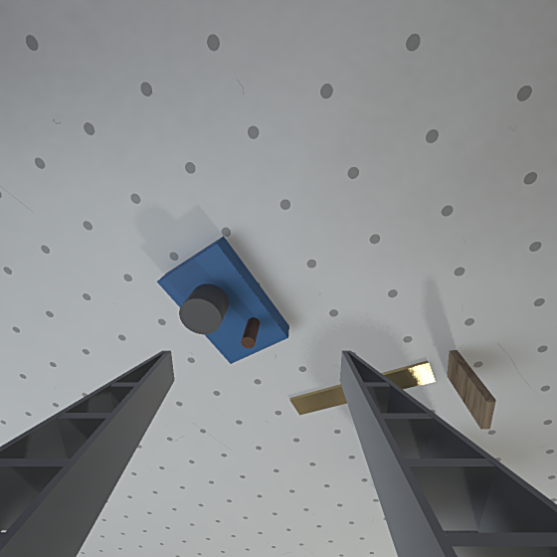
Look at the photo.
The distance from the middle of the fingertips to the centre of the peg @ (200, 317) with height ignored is 6.3 centimetres.
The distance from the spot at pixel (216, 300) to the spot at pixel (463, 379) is 20.3 centimetres.
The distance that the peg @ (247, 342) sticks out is 2.4 centimetres.
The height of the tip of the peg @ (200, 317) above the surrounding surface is 2.2 centimetres.
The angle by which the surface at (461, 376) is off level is 89 deg.
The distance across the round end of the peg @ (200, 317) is 3.0 centimetres.
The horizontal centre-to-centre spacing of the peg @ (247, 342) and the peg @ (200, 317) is 3.8 centimetres.
